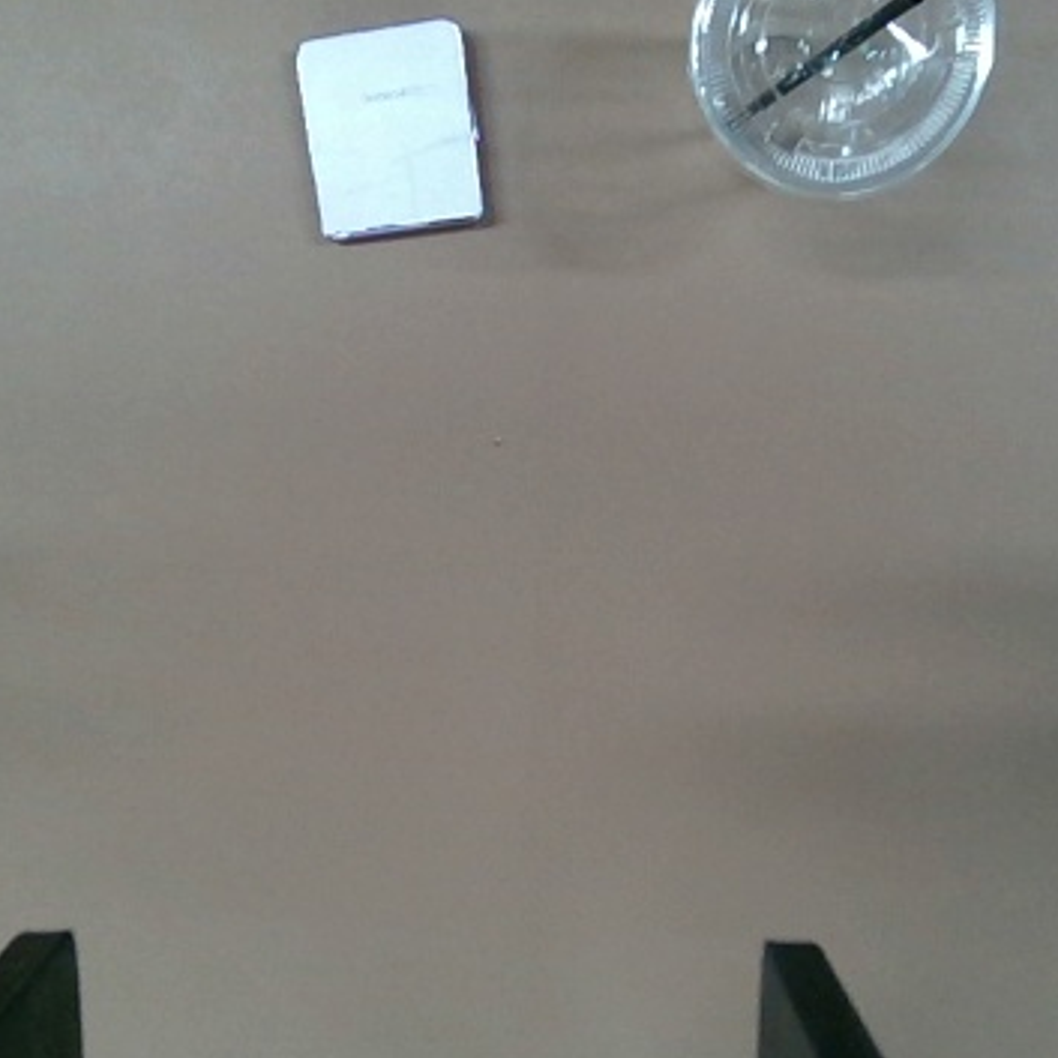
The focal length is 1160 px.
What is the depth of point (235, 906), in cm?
62.2
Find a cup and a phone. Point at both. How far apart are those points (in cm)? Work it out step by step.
Cup: at (846, 37), depth ~ 37.2 cm
Phone: at (391, 133), depth ~ 51.5 cm
Gap across the image ~ 16.3 cm
Depth gap = 51.5 - 37.2 = 14.3 cm
Total distance = sqrt(gap across the image**2 + depth gap**2) = sqrt(16.3**2 + 14.3**2) = 21.7 cm
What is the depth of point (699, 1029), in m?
0.621
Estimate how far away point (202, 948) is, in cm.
62.9
